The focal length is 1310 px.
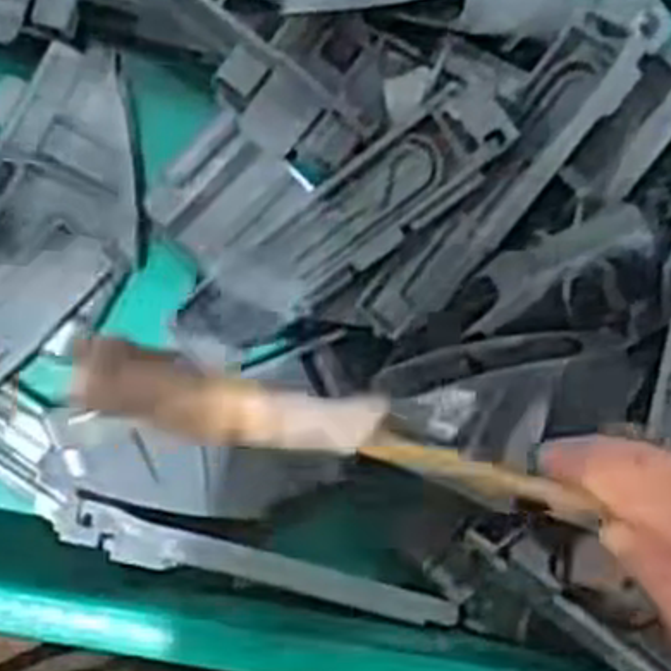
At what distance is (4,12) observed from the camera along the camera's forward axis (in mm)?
427

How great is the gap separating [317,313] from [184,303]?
0.147ft

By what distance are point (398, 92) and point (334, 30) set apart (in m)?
0.04

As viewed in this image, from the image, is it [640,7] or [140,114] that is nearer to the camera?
[640,7]

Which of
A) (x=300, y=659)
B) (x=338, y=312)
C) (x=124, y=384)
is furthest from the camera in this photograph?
(x=338, y=312)

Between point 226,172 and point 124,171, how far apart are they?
3.4cm

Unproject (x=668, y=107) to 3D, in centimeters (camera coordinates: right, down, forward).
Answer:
(10.4, -7.2, 41.1)

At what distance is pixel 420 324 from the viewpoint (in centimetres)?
41.0

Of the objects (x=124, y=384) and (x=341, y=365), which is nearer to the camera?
(x=124, y=384)

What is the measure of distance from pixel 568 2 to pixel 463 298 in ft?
0.32

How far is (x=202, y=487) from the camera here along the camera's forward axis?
0.42m

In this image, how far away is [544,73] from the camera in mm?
415

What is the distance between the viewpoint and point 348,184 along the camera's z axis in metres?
0.42

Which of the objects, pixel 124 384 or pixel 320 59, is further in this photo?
pixel 320 59

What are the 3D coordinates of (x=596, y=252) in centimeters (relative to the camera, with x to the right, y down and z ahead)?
(7.9, -2.5, 39.6)

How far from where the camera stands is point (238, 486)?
422 mm

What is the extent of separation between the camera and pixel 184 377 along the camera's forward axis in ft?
0.90

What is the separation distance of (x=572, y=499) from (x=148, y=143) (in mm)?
224

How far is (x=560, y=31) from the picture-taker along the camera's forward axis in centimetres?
41.0

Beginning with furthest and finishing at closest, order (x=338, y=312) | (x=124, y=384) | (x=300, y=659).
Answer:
(x=338, y=312), (x=300, y=659), (x=124, y=384)

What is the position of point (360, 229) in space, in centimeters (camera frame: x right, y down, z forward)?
(0.8, -3.4, 42.1)

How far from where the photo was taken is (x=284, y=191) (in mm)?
429

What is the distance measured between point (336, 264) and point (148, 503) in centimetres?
9.7
